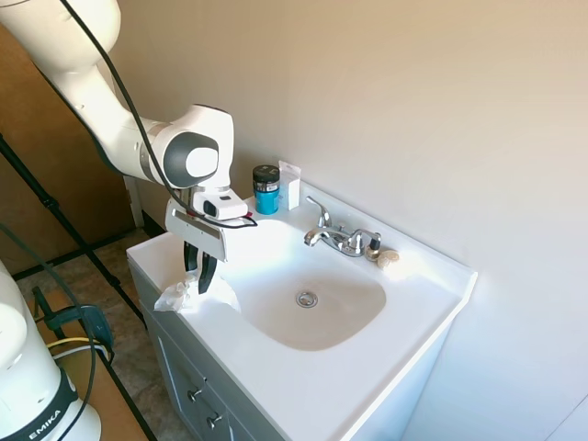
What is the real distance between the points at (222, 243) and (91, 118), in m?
0.268
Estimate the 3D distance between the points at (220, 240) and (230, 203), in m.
0.066
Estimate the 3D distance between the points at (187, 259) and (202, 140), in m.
0.270
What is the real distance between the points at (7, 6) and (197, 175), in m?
0.277
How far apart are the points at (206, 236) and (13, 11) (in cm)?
40.3
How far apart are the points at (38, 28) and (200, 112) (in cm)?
25.6
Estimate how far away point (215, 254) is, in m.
0.640
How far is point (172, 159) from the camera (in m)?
0.512
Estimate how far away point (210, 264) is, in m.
0.677
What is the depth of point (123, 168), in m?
0.561
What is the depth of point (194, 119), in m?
0.560
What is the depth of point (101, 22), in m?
0.359
